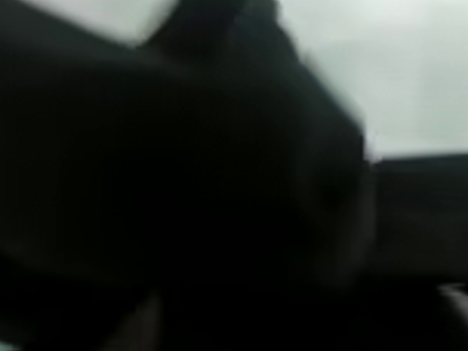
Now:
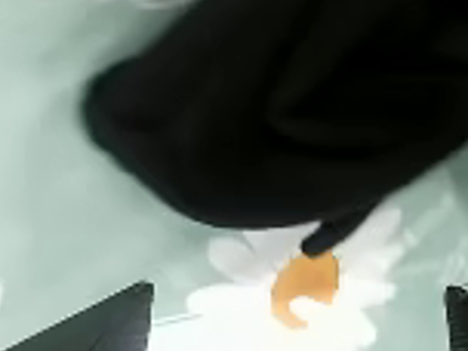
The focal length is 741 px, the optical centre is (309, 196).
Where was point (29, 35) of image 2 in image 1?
out of view
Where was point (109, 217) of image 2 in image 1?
out of view
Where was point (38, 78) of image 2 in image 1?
out of view
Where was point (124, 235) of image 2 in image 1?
out of view
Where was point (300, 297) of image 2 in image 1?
out of view
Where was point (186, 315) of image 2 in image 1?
out of view
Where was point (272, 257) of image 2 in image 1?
out of view
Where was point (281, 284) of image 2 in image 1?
out of view
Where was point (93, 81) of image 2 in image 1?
out of view
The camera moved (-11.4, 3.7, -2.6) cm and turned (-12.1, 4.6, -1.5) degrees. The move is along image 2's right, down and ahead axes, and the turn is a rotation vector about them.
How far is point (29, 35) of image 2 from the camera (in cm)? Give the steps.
Same point in image 1: out of view, so can't triangulate
Depth ≈ 21.1 cm
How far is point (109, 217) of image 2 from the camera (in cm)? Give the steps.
Same point in image 1: out of view, so can't triangulate
Depth ≈ 24.5 cm
